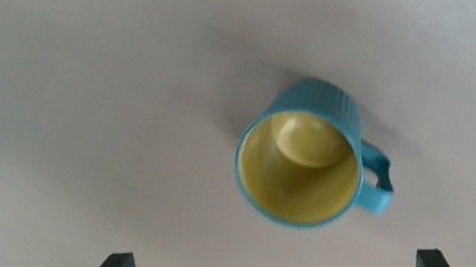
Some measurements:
Question: Give a pixel on the cup, and its distance along the optical axis in inches. Don't guess: give "n/a" if it isn't shown.
Answer: 299,171, 14.6 inches

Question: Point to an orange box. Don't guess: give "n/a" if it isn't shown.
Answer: n/a

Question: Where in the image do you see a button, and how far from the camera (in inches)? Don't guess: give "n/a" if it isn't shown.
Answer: n/a

